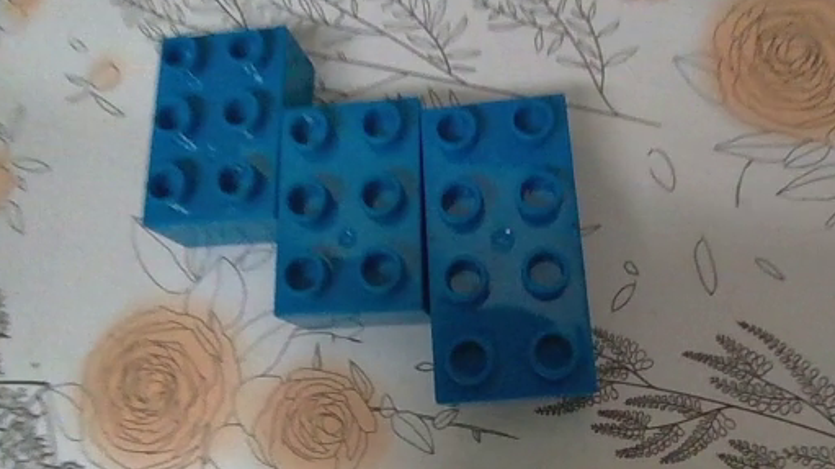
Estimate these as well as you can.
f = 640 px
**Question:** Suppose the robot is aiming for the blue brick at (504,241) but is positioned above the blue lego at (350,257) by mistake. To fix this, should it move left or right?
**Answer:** Right.

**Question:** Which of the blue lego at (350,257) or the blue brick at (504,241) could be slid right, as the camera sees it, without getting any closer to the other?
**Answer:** The blue brick.

